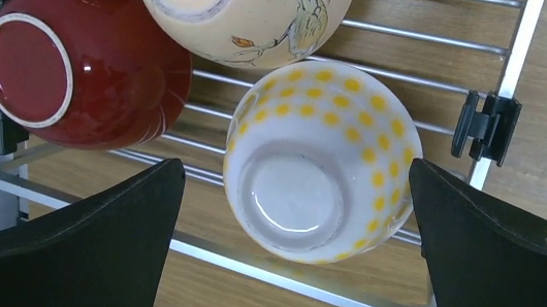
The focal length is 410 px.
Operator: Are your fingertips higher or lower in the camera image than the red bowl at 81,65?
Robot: lower
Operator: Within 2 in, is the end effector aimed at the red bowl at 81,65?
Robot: nope
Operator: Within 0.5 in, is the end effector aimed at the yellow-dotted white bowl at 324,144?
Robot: nope
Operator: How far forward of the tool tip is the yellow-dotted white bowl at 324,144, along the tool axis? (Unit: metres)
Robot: 0.031 m
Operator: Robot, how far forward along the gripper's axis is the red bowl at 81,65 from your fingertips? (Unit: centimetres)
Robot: 6.9 cm
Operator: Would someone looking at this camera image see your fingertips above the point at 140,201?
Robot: yep
